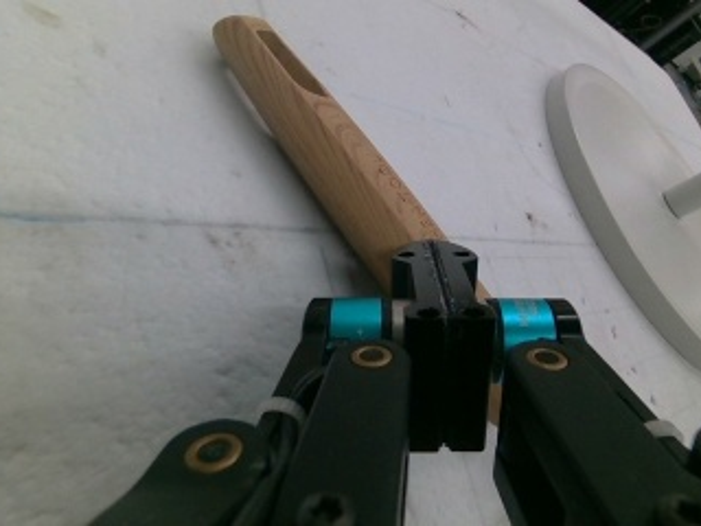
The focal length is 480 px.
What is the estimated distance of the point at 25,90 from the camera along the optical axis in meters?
0.093

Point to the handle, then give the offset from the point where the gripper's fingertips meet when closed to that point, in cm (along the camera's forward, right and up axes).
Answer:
(336, 165), offset (-1.3, -2.0, 2.8)

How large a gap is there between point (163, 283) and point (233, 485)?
2.03 inches

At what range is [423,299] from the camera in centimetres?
8.1

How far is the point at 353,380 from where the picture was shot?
0.064 meters

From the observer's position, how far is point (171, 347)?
8.8 centimetres

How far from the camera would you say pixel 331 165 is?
0.099 meters

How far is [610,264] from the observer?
21.3 cm

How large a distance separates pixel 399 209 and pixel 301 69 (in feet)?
0.133

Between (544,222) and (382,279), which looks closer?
(382,279)

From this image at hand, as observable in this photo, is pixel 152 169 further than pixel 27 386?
Yes

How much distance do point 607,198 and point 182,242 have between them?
19.7cm

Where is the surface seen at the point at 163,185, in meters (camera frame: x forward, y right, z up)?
(0.101, -0.039, 0.016)

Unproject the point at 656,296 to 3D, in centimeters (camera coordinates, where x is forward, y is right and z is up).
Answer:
(20.7, 14.0, -1.6)

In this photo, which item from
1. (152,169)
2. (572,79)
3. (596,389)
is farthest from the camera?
(572,79)

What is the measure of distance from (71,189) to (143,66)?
0.038 meters

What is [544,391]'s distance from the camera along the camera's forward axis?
61mm

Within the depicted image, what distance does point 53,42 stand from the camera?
0.332 feet
